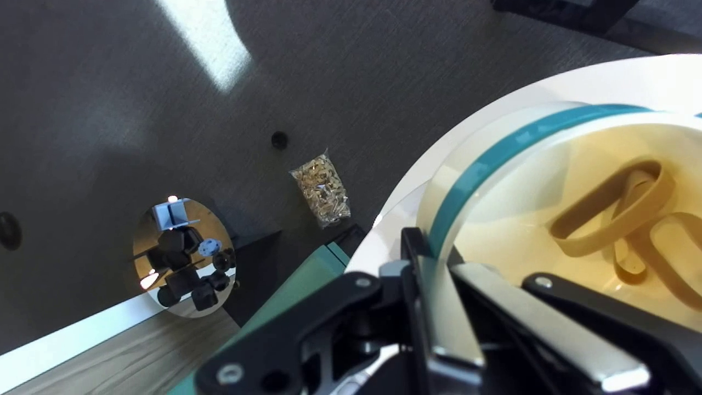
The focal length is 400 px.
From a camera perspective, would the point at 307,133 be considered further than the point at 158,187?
No

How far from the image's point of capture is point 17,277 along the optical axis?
2.351 meters

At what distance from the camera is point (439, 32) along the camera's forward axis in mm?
1412

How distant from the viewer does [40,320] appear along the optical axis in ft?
7.651

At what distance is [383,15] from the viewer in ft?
4.815

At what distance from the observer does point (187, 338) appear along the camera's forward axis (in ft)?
5.352

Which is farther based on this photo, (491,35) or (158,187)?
(158,187)

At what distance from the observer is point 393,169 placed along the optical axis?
152.7cm

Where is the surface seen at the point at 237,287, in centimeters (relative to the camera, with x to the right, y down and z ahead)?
(-52.5, 40.2, 183.4)

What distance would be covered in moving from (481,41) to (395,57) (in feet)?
0.988

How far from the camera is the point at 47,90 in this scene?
81.75 inches

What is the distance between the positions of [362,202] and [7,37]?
6.944 feet

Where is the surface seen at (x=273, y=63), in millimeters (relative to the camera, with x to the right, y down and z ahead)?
(-321, -552, 1636)

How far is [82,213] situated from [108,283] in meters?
0.396

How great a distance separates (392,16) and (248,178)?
2.868 ft

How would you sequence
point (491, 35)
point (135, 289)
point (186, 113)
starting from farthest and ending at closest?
1. point (135, 289)
2. point (186, 113)
3. point (491, 35)

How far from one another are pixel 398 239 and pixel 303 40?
1441 millimetres

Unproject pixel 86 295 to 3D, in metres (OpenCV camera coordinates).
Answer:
(-1.442, 0.519, 2.178)

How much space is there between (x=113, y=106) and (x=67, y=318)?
124.0 centimetres

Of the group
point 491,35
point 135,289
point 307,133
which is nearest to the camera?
point 491,35

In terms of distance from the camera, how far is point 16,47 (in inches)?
83.07

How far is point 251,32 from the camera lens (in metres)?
1.651

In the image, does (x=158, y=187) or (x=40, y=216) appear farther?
(x=40, y=216)
